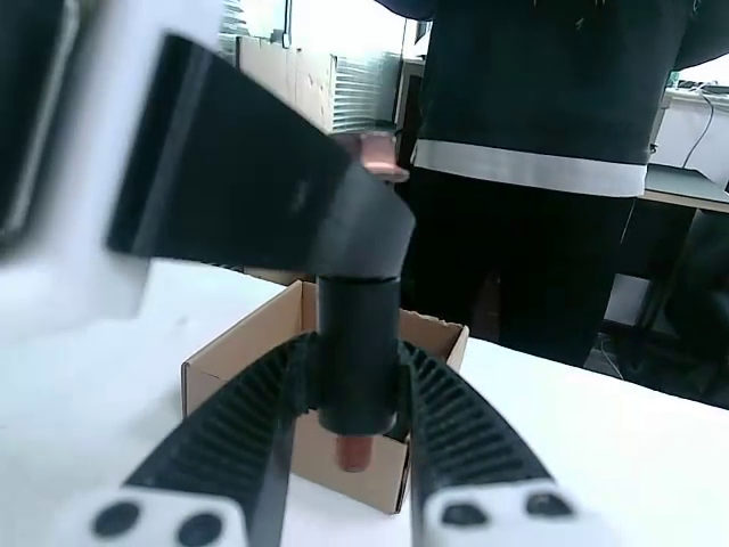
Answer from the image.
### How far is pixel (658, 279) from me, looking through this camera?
164.7 centimetres.

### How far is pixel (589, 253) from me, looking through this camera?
84.4 centimetres.

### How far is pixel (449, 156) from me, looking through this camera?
84.7 centimetres.

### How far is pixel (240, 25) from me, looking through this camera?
116.2 centimetres.

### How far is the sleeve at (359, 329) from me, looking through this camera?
12.6 centimetres.

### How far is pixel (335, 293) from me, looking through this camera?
12.5 centimetres.

